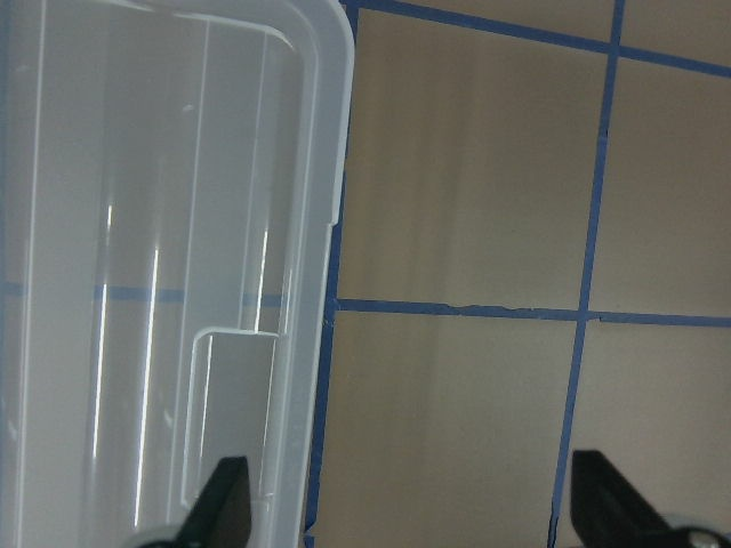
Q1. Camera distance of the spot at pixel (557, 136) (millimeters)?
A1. About 461 mm.

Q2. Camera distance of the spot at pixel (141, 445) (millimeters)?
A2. About 416 mm.

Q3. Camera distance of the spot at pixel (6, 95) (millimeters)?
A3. About 361 mm.

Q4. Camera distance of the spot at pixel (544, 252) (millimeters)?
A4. About 474 mm.

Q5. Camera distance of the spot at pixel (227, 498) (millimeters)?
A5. About 125 mm.

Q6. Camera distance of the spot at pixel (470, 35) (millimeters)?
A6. About 430 mm.

